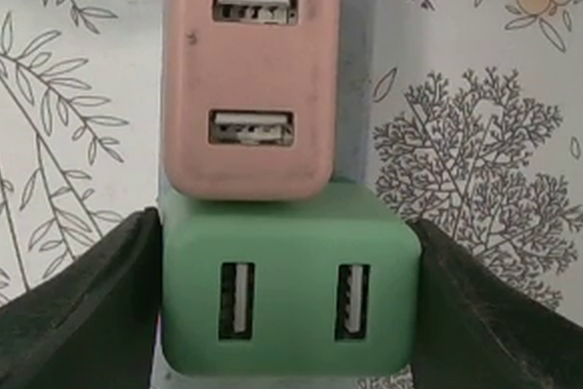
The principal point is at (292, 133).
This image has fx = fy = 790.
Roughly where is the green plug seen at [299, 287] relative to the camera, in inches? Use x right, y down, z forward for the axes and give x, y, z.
(0.0, 0.9, 4.7)

